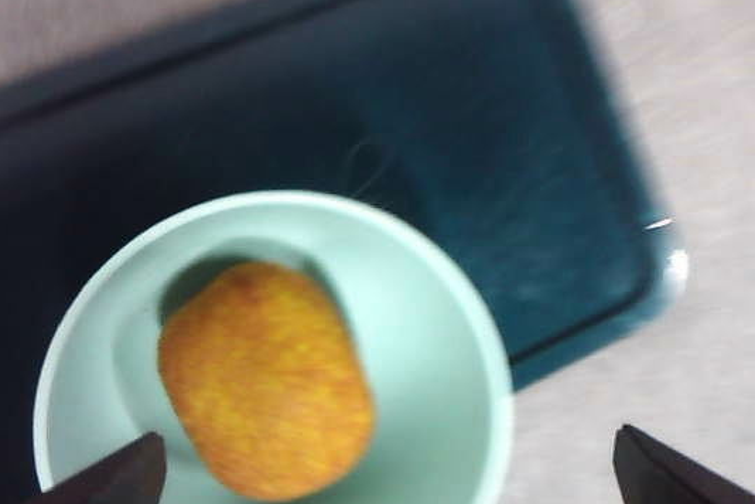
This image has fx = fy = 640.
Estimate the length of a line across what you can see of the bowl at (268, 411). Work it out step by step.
Physical size: about 12.5 cm
Edges: (34, 411), (511, 411)
Size in the image = 511 - 34 = 477 px
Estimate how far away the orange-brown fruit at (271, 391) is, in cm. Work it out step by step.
Physical size: about 6.9 cm
Edges: (215, 278), (320, 488)
Size in the image = sqrt((320 - 215)^2 + (488 - 278)^2) = 235 px
Distance = focal length * physical size / size in the image = 640 * 6.9 / 235 = 18.8 cm
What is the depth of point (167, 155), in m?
0.216
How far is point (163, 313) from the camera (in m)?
0.202
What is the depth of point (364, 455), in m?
0.217
